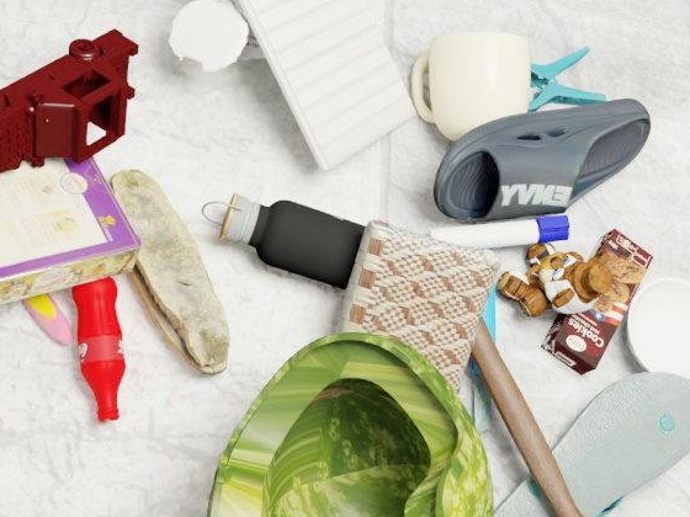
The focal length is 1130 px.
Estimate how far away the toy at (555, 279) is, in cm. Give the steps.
Edges: (506, 272), (603, 296)
True size ≈ 9.5 cm
Size in pixels = √((603 − 506)² + (296 − 272)²) = 100 px
Distance = focal length × true size ÷ size in pixels = 1130 × 9.5 ÷ 100 = 107.3 cm
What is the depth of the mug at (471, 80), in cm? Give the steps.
Edges: (409, 86), (531, 86)
True size ≈ 11.9 cm
Size in pixels = 531 − 409 = 122 px
Distance = focal length × true size ÷ size in pixels = 1130 × 11.9 ÷ 122 = 110.2 cm
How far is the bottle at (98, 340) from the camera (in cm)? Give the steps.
Edges: (93, 281), (109, 420)
True size ≈ 11.6 cm
Size in pixels = √((109 − 93)² + (420 − 281)²) = 140 px
Distance = focal length × true size ÷ size in pixels = 1130 × 11.6 ÷ 140 = 93.6 cm
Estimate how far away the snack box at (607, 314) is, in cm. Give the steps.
Edges: (635, 243), (564, 363)
True size ≈ 14.0 cm
Size in pixels = √((635 − 564)² + (363 − 243)²) = 139 px
Distance = focal length × true size ÷ size in pixels = 1130 × 14.0 ÷ 139 = 113.8 cm
